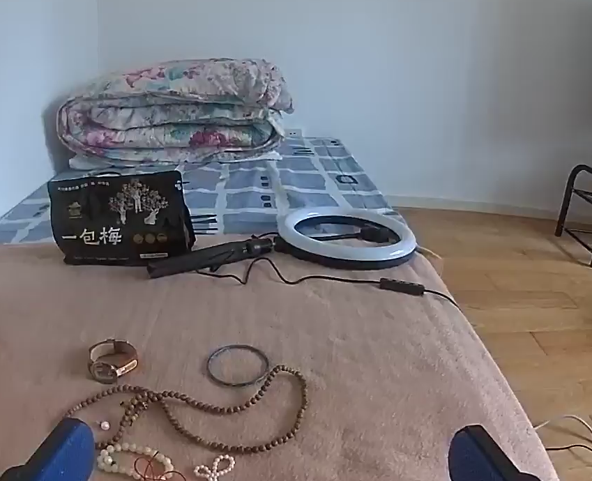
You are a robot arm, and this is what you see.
The z-distance from the camera to the surface at (462, 231) is 1749mm.
Out of the surface at (570, 362) and the surface at (123, 331), the one further from the camera is the surface at (570, 362).
In the comparison between the surface at (564, 148) and the surface at (125, 333), the closer to the camera is the surface at (125, 333).
From the lens, the surface at (117, 17) is about 1492mm away.
The estimated depth of the surface at (269, 310) from the camera is 572mm.
